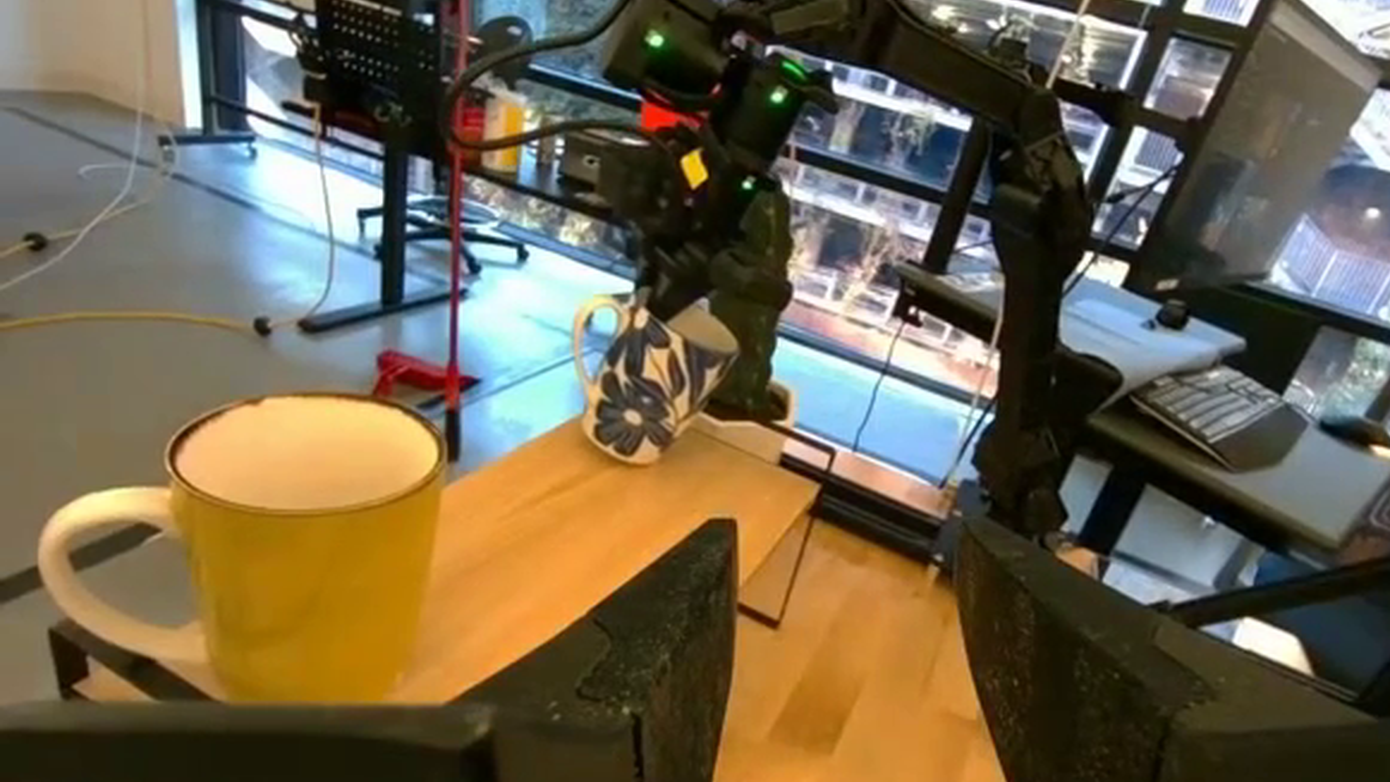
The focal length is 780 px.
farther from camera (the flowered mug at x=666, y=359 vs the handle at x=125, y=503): flowered mug
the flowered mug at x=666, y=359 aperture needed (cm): 10
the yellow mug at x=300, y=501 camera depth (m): 0.29
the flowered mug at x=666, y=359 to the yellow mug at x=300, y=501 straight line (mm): 301
